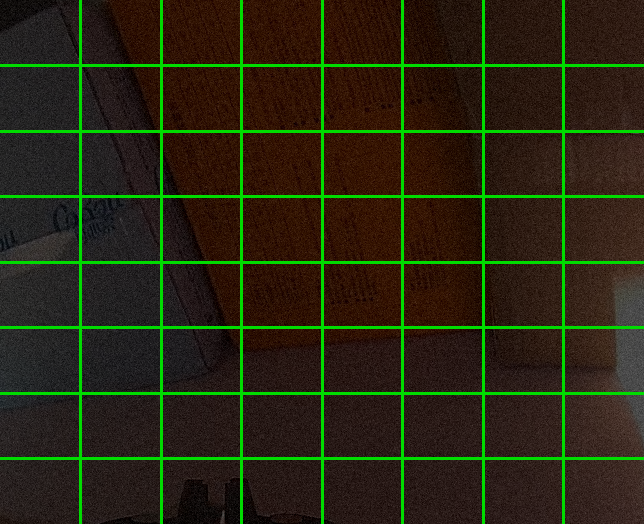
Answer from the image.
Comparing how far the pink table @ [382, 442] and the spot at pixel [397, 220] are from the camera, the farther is the spot at pixel [397, 220].
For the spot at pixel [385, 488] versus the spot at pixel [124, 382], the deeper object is the spot at pixel [124, 382].
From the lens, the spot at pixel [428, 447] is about 0.30m away.
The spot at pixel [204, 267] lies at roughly 0.42m from the camera.
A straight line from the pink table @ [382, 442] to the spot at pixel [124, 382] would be 0.22m long.
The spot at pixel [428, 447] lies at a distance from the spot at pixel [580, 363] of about 0.11m.
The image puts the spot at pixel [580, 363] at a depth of 0.32m.
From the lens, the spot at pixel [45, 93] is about 0.33m away.
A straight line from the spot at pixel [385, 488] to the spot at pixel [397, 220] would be 0.17m long.
